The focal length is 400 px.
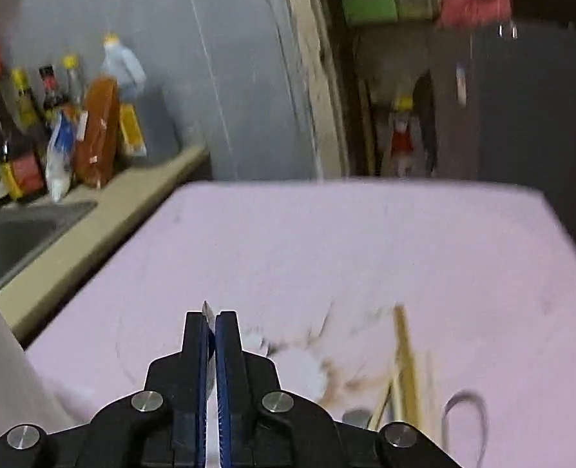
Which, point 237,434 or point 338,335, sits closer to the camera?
point 237,434

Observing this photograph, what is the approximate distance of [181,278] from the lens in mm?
361

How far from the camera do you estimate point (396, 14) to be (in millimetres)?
1512

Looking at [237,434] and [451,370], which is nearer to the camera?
[237,434]

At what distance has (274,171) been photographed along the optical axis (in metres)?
0.749

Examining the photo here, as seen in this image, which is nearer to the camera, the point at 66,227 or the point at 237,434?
the point at 237,434

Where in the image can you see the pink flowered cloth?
(337,255)

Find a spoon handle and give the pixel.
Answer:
(206,308)

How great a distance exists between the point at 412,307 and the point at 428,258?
61 millimetres

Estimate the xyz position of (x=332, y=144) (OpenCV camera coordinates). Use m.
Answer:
(0.085, -0.162, 0.713)

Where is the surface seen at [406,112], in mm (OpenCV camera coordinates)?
(546, -524, 1654)

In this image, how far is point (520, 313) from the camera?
0.253 m

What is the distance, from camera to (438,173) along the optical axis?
4.997 feet

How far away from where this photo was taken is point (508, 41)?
0.815 meters

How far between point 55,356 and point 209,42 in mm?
573

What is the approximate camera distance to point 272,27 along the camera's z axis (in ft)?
1.990

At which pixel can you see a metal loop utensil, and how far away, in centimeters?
(462,409), 20.1 centimeters

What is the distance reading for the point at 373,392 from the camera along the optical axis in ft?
0.752

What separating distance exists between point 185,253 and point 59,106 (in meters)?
0.555

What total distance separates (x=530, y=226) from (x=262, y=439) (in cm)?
36.8
